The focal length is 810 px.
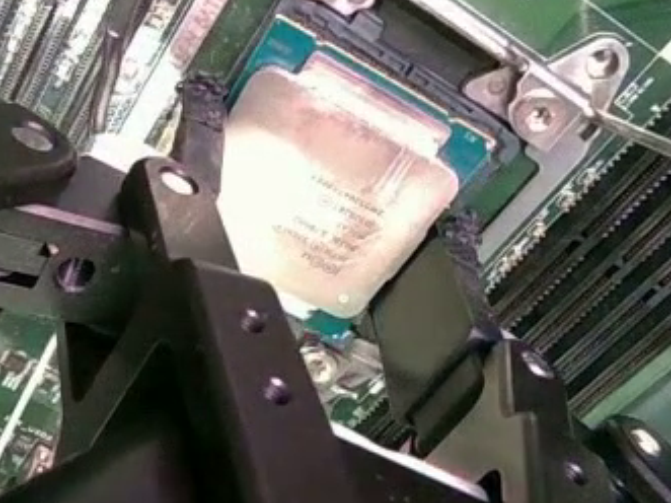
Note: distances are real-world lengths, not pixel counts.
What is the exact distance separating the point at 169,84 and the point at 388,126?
40 mm

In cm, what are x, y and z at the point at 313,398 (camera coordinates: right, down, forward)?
(-0.2, 1.4, 8.0)

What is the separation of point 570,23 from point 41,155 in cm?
9.3

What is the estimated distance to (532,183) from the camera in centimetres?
15.7

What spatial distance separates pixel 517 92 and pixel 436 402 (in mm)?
55

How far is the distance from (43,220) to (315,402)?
41mm

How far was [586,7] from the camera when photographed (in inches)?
5.54

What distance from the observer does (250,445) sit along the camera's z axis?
6.9 centimetres

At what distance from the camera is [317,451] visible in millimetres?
74

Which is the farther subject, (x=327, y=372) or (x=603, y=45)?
(x=327, y=372)

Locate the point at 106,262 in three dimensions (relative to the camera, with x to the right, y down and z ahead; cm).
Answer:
(-3.0, 0.1, 10.1)

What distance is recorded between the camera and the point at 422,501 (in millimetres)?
87

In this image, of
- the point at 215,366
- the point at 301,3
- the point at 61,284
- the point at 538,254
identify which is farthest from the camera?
the point at 538,254

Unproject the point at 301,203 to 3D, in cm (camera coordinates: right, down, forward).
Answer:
(-0.6, -0.9, 14.6)

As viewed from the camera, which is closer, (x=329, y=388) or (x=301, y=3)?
(x=301, y=3)

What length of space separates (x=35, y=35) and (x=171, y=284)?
0.241 feet

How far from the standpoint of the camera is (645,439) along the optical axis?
12.0 centimetres

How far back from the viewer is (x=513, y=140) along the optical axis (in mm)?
150

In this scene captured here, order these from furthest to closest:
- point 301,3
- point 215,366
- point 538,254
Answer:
point 538,254
point 301,3
point 215,366

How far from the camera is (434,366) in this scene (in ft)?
0.436

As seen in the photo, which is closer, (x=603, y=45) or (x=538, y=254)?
(x=603, y=45)

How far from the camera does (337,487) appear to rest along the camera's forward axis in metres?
0.071

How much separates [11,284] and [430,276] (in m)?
0.076
